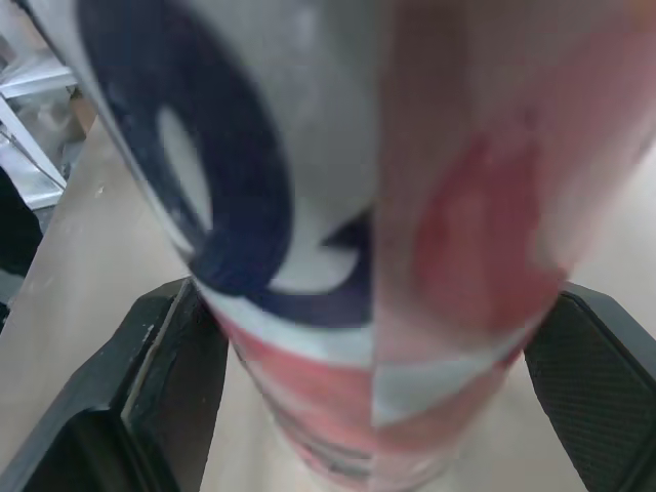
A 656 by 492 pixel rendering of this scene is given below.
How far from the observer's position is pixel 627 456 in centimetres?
6.0

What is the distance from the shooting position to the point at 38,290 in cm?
17.5

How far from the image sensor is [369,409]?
6.5 cm

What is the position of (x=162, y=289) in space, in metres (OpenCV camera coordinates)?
(-0.031, 0.008, 0.075)

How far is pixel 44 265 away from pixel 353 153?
190mm

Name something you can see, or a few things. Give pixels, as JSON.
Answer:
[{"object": "tube", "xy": [349, 235]}]

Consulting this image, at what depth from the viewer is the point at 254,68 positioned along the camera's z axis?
0.167ft

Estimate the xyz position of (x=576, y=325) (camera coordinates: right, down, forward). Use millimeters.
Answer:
(45, 14, 72)

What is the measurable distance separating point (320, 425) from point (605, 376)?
0.05 meters

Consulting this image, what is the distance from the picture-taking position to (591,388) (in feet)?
0.22

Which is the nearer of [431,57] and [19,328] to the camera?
[431,57]

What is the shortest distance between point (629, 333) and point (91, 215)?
23.0cm

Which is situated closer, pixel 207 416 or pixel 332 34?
pixel 332 34

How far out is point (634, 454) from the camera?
6.0 cm

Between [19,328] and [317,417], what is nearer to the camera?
[317,417]

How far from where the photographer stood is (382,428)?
0.222ft

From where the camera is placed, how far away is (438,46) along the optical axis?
5.0cm
